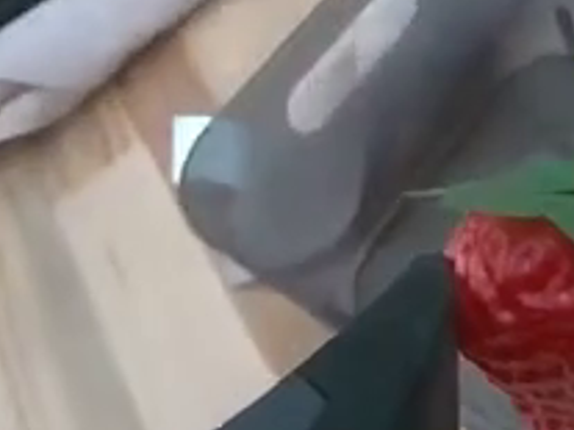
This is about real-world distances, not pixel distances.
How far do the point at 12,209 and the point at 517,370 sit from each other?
32.3 centimetres

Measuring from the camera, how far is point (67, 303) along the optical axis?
0.357 m

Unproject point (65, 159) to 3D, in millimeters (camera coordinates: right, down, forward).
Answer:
(-88, -24, 397)

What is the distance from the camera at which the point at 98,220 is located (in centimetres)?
37.1

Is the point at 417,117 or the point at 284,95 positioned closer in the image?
the point at 284,95

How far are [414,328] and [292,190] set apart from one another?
0.583 ft

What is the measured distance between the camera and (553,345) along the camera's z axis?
9.9cm

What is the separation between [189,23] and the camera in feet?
1.325

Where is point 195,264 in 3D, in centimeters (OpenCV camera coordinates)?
(-3.0, 1.7, 33.7)

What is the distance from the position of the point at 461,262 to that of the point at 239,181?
0.495ft

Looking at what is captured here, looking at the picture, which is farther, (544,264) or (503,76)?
(503,76)

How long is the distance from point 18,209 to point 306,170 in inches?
6.79

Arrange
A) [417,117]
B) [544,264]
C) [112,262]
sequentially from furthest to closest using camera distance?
[112,262], [417,117], [544,264]

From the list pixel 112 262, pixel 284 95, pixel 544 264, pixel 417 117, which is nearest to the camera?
pixel 544 264

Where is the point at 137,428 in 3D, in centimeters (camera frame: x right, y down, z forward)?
(-4.6, 6.8, 31.5)

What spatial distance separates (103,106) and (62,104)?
0.63 inches

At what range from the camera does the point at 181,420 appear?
0.309 m

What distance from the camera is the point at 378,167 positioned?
11.08 inches

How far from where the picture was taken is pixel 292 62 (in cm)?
25.7

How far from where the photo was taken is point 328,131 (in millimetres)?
266

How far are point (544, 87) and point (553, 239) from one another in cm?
21.5

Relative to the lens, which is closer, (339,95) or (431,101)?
(339,95)

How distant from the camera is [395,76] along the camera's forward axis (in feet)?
0.902
